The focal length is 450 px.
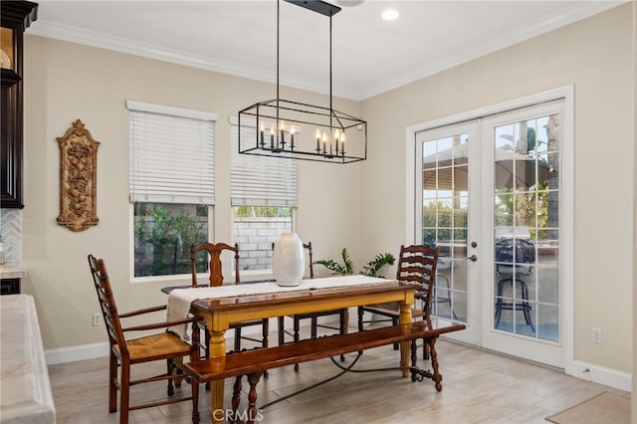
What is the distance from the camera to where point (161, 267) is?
15.3ft

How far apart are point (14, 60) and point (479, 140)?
169 inches

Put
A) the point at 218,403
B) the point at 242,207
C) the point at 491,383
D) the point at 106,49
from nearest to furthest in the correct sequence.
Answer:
the point at 218,403
the point at 491,383
the point at 106,49
the point at 242,207

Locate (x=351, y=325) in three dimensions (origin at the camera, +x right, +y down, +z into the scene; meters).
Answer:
(0.41, 1.39, 5.48)

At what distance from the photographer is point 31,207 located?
3941 millimetres

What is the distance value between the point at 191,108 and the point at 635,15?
12.9ft

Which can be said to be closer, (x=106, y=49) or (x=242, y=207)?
(x=106, y=49)

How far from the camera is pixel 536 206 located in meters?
4.09

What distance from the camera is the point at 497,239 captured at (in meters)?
4.41

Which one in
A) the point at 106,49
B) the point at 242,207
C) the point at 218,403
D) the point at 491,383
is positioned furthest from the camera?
the point at 242,207

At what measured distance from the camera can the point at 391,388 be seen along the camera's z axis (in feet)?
11.2

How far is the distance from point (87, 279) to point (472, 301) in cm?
378

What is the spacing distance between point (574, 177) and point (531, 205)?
1.61 feet

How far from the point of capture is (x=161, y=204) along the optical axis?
466 cm

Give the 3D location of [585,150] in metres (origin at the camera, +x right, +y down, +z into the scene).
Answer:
(2.17, -0.50, 3.65)

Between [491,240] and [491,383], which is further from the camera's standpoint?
[491,240]

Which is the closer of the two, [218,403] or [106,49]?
[218,403]

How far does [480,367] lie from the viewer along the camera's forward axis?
3918 mm

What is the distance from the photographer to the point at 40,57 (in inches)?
158

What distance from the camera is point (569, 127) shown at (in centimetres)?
376

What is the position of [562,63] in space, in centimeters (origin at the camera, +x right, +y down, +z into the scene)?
(208, -127, 383)

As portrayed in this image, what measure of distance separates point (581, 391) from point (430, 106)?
123 inches

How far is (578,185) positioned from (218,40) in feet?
11.5
